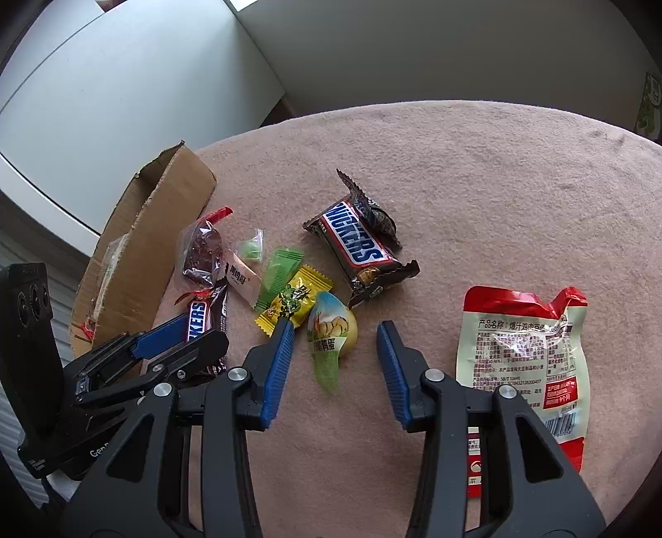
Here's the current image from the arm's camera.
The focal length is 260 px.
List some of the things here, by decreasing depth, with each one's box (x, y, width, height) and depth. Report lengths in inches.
- brown cardboard box: [70, 141, 146, 216]; 8.0 in
- green candy packet: [236, 228, 28, 36]; 6.8 in
- green candy packet: [254, 247, 49, 66]; 6.5 in
- yellow candy wrapper: [255, 265, 78, 71]; 5.6 in
- Snickers candy bar: [303, 195, 117, 113]; 4.7 in

